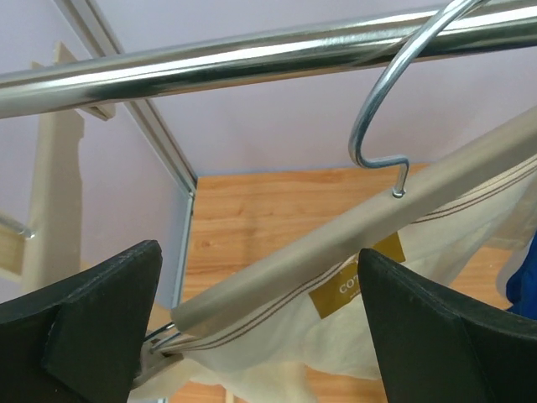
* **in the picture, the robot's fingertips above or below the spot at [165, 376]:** above
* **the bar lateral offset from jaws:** 4.9 centimetres to the right
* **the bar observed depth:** 6.4 centimetres
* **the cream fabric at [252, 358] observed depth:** 18.6 centimetres
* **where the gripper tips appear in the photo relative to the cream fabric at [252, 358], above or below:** above
